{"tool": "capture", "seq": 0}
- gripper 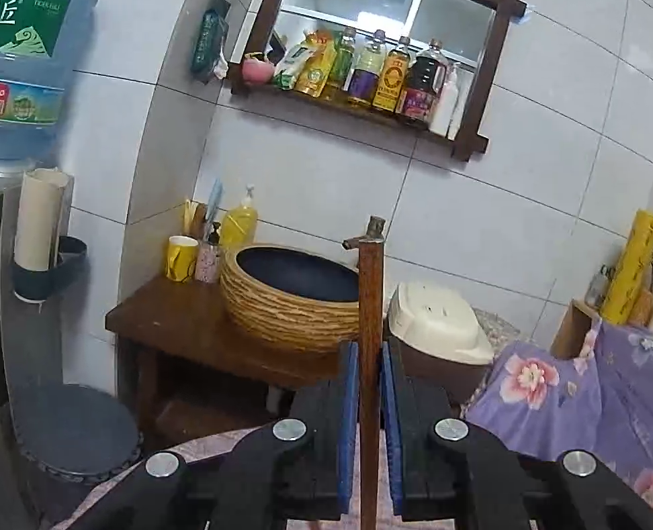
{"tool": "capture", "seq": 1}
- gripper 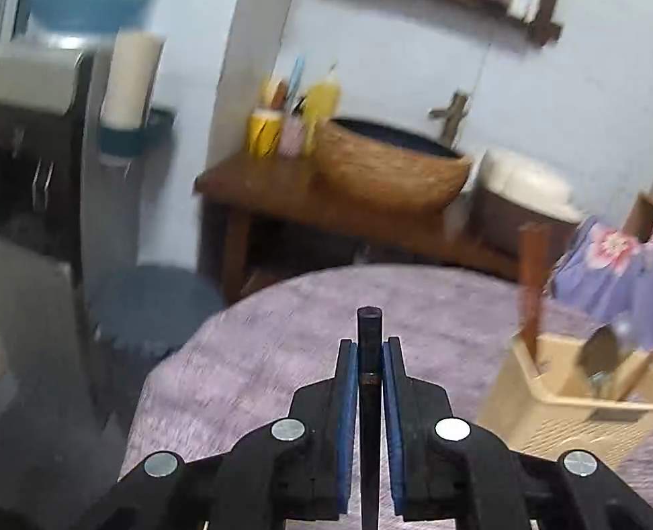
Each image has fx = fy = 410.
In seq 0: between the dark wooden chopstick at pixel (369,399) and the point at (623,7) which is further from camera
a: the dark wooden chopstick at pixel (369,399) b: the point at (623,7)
b: the point at (623,7)

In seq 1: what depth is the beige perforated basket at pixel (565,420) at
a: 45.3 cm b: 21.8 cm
b: 21.8 cm

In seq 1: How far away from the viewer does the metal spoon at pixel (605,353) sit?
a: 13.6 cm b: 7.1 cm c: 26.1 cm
c: 26.1 cm

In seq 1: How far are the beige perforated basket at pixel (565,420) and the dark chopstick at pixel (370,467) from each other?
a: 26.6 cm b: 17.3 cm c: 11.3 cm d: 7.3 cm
b: 17.3 cm

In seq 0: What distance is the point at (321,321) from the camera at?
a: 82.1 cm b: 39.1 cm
a: 82.1 cm

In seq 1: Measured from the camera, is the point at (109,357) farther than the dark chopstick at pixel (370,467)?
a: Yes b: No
a: Yes

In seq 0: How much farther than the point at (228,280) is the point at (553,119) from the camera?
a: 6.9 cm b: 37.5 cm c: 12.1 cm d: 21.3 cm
d: 21.3 cm

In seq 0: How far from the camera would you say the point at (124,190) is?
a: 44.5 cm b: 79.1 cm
b: 79.1 cm

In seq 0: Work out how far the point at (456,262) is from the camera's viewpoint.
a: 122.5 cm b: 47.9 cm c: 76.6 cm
a: 122.5 cm

